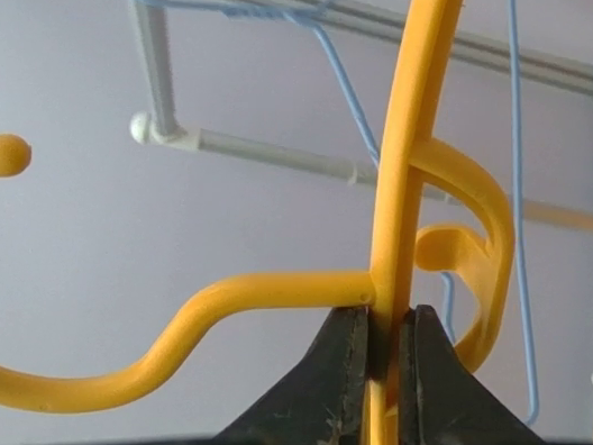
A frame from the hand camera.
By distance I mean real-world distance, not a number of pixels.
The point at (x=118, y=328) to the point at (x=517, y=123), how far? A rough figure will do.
Around 57 centimeters, point to point.

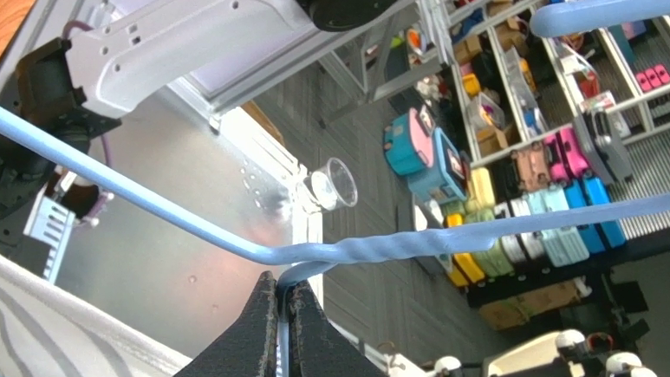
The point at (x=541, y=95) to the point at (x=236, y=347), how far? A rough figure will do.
Around 477 centimeters, point to point.

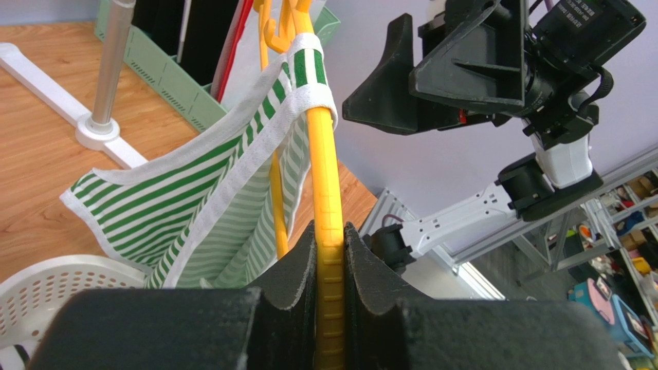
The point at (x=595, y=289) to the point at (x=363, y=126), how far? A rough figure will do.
Around 357 centimeters, point to point.

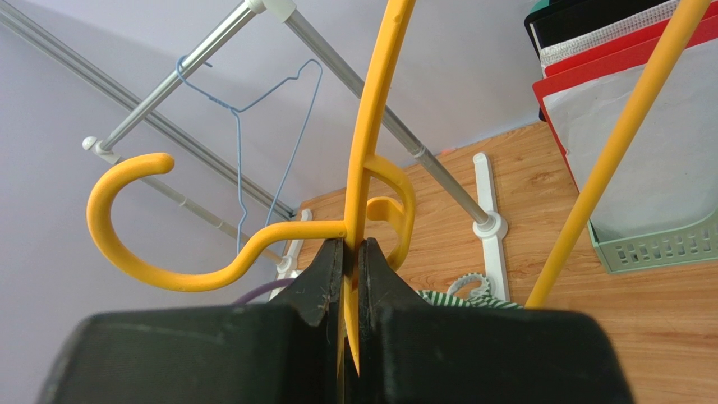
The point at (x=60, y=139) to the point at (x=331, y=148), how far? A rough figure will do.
Around 62 centimeters, point to point.

